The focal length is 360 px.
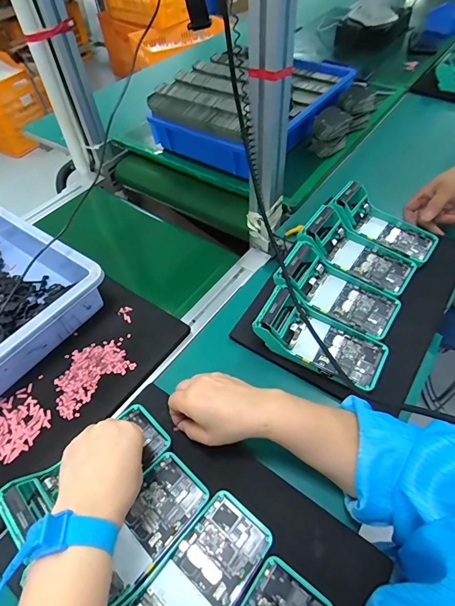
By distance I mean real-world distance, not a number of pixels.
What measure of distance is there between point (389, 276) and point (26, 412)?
0.533 meters

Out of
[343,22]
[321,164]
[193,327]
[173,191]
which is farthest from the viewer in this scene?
[343,22]

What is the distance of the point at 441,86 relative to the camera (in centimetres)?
76.6

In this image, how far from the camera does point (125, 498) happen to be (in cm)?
30.6

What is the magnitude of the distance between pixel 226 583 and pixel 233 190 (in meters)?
0.627

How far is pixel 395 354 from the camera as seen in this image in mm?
474

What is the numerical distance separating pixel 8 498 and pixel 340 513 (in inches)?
13.26

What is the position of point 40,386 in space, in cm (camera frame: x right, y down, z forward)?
(-25.8, 11.5, 49.7)

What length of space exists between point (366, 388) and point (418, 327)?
0.122m

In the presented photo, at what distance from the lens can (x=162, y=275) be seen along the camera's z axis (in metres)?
1.089

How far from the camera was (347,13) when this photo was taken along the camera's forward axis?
991mm

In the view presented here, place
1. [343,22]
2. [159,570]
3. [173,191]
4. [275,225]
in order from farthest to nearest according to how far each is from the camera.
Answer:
[343,22], [173,191], [275,225], [159,570]

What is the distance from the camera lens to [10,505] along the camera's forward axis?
347mm

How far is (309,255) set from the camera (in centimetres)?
53.6

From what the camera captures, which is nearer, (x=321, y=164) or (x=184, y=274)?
(x=321, y=164)

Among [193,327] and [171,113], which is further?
[171,113]

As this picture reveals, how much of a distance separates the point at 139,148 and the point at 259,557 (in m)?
0.798

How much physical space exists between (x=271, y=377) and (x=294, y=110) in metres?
0.552

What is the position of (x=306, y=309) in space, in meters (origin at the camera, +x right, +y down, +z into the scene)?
(0.113, 0.009, 0.514)

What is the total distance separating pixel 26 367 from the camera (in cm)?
49.9

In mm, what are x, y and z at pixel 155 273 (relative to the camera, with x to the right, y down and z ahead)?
(-214, -87, 1071)

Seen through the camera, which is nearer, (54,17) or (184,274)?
(54,17)

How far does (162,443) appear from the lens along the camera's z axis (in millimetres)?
427
